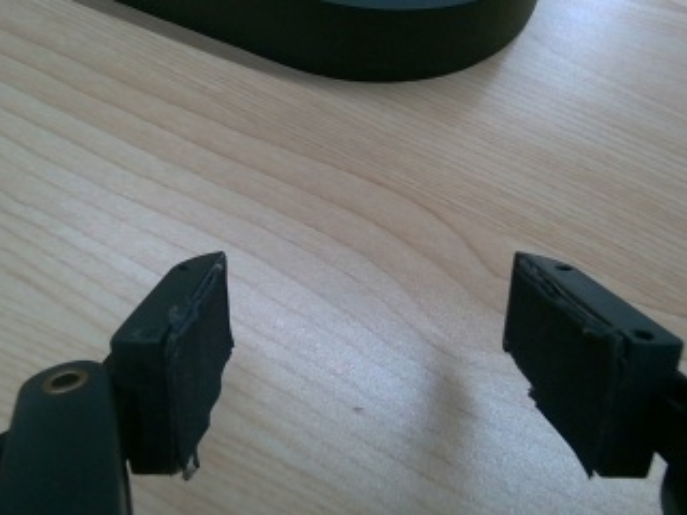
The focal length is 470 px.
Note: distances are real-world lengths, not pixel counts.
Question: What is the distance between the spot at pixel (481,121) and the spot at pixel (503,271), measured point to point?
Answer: 59 millimeters

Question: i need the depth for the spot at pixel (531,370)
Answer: 89 millimeters

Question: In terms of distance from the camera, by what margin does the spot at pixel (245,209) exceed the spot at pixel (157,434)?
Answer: 79 millimeters

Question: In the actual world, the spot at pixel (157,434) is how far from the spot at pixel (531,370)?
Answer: 66 millimeters

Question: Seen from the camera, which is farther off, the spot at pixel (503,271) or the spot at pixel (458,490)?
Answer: the spot at pixel (503,271)

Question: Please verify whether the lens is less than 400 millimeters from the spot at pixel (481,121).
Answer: yes

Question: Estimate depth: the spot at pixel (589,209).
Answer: 153 millimeters

